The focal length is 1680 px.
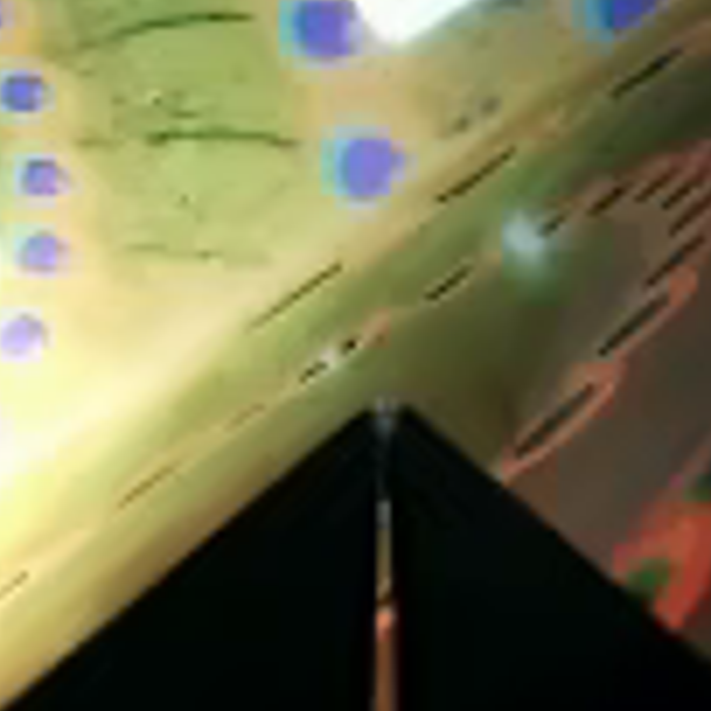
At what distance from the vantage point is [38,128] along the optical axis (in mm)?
691

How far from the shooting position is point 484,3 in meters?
0.819

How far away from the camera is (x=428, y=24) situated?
79.8cm

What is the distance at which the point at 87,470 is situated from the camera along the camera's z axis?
63.7cm

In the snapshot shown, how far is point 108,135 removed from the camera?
702 millimetres

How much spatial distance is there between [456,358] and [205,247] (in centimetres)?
11.8

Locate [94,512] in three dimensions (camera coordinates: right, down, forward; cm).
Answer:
(-9.8, 5.8, 63.1)

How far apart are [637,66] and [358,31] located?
0.155m

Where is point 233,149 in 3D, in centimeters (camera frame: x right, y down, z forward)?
(-5.3, -8.9, 72.3)

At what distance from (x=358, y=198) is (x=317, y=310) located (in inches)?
2.45

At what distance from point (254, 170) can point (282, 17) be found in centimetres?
8.8

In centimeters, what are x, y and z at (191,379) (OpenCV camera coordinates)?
(-6.5, 1.0, 67.0)

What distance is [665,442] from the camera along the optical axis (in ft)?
2.459

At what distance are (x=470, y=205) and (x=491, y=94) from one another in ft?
0.221

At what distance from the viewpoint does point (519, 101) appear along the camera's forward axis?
0.801 meters

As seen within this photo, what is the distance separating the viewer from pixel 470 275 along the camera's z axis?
0.746 metres

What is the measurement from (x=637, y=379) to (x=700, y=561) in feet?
0.278

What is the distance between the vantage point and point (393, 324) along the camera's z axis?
718 mm
